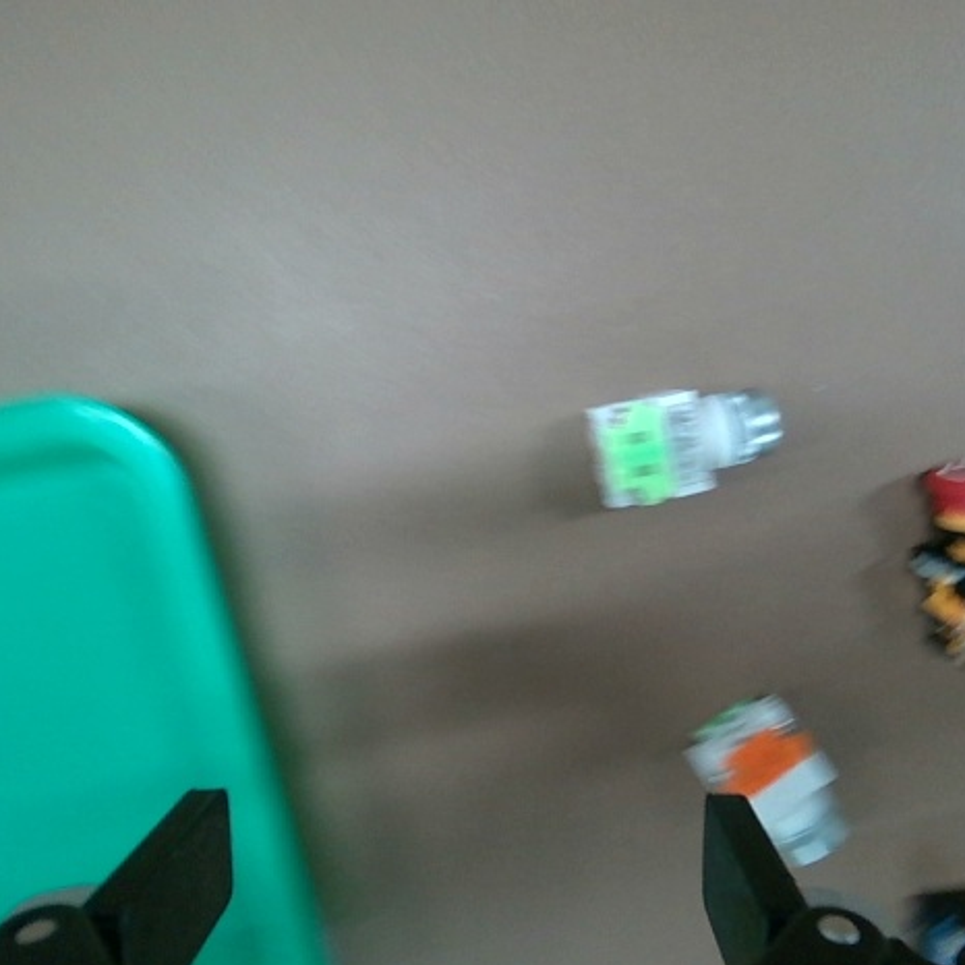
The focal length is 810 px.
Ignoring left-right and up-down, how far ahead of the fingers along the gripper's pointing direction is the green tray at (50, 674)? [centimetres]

13.3

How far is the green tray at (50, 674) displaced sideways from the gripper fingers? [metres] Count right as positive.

-0.165

